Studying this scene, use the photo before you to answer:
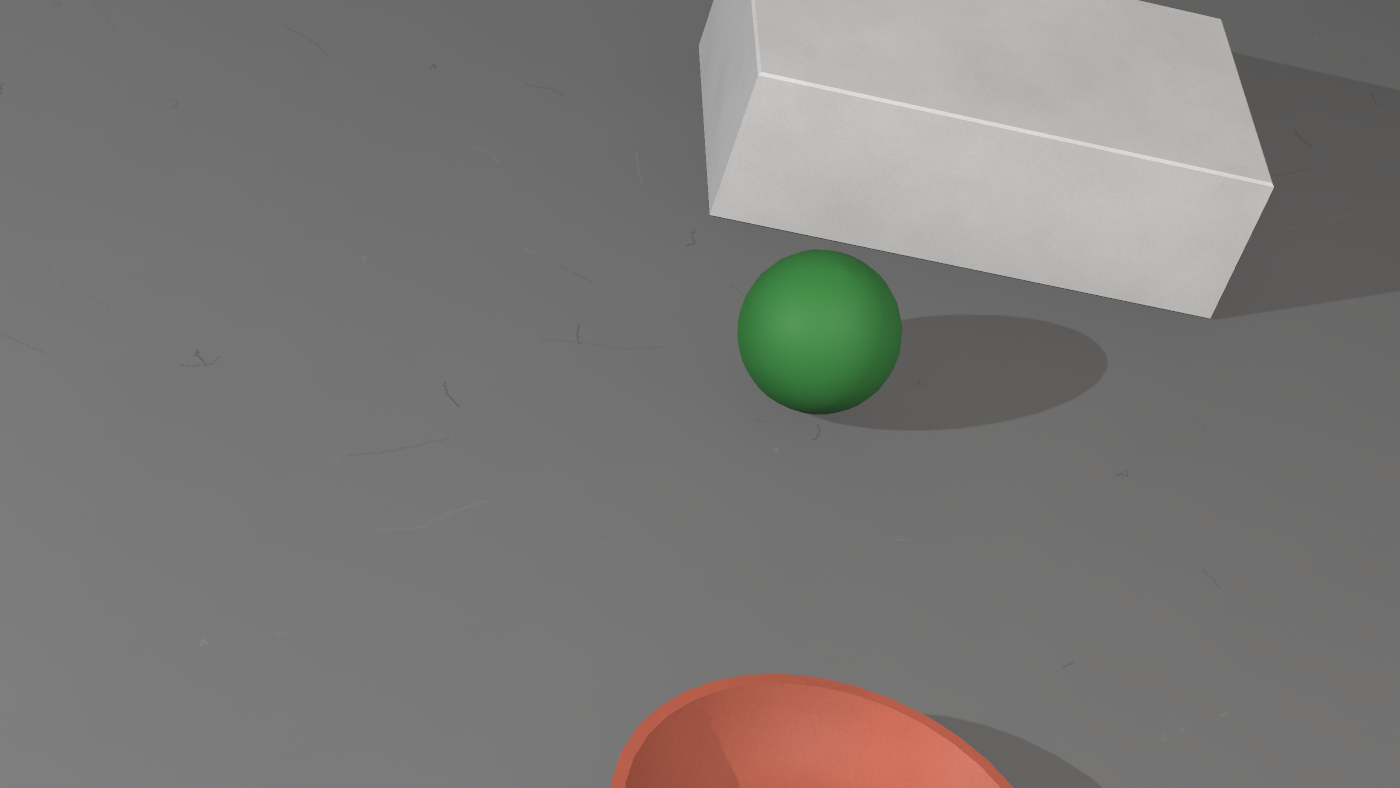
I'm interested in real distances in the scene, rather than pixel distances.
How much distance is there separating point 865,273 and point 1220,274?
14.3 cm

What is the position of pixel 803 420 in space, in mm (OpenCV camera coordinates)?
(27, 7, 792)

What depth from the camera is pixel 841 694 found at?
68.6 centimetres

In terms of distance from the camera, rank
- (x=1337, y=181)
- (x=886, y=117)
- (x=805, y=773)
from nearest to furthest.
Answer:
1. (x=805, y=773)
2. (x=886, y=117)
3. (x=1337, y=181)

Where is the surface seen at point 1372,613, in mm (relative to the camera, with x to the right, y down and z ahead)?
(177, 58, 796)

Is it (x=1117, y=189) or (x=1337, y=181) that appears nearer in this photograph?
(x=1117, y=189)

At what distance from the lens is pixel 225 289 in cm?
76.8

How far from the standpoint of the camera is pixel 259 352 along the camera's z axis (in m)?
0.75

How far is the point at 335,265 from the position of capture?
0.79 meters

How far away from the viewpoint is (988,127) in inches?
32.90

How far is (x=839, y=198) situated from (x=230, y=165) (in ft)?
0.56

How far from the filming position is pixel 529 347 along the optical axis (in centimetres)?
78.4

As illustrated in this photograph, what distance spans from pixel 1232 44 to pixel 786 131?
24.2cm

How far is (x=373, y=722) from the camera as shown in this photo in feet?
2.19

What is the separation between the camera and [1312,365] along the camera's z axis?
34.59 inches

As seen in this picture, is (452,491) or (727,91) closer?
(452,491)

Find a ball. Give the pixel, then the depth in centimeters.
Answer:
(819, 332), 76.6 centimeters

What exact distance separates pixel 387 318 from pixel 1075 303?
8.25 inches
